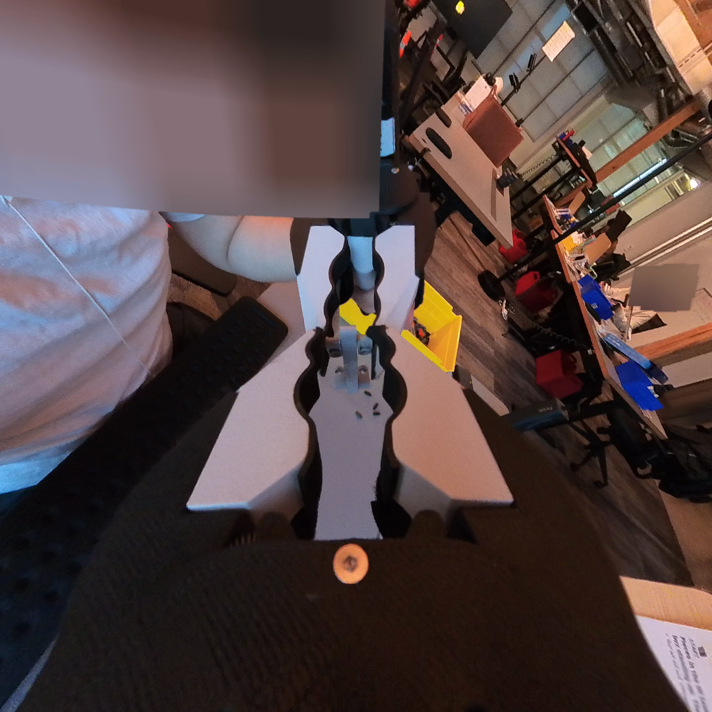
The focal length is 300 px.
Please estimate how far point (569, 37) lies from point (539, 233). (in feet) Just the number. 8.3
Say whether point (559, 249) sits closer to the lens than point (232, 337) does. no
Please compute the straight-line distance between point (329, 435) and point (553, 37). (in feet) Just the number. 20.9
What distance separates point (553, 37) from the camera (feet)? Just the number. 13.4
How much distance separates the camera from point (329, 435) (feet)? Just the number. 1.7
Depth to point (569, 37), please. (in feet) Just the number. 13.3
